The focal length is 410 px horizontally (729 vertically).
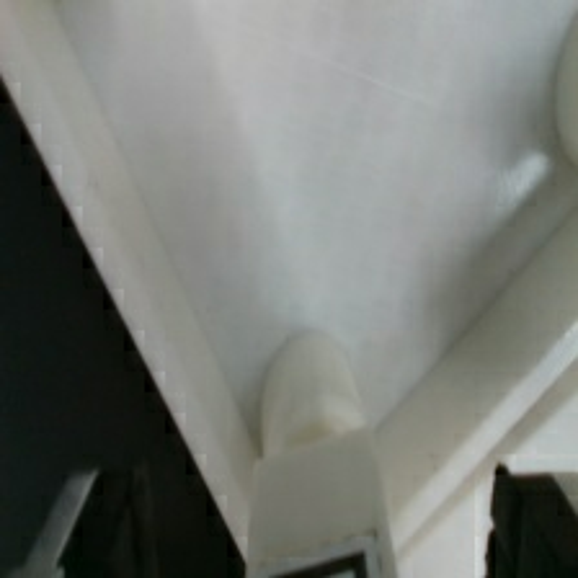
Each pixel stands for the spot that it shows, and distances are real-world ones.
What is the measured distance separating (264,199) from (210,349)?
33 millimetres

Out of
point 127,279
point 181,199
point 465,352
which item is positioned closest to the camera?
point 127,279

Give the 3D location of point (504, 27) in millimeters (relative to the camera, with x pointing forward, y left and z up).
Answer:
(128, -66, 45)

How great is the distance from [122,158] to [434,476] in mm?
108

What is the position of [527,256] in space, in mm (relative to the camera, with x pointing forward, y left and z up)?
(144, -82, 5)

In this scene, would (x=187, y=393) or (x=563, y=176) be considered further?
(x=563, y=176)

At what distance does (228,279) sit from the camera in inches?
5.10

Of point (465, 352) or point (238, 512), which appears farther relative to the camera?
point (465, 352)

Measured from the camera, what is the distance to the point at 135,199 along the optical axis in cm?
11.7

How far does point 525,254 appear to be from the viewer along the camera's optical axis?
0.144 m

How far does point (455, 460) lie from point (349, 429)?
38mm

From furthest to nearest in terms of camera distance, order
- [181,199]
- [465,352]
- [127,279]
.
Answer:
[465,352], [181,199], [127,279]

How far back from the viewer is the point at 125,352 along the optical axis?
5.07 inches

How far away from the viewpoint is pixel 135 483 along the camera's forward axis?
0.080 meters

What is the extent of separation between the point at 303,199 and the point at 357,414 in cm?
4.1

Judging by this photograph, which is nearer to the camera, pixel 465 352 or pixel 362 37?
pixel 362 37

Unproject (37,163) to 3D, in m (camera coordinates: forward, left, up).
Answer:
(0.115, 0.072, 0.019)

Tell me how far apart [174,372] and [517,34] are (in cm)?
11.9

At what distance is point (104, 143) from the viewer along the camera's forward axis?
11.2 cm

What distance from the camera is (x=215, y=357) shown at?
134 mm

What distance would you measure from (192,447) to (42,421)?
0.055m

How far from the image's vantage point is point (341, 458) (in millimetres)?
100

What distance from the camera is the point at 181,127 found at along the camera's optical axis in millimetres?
119
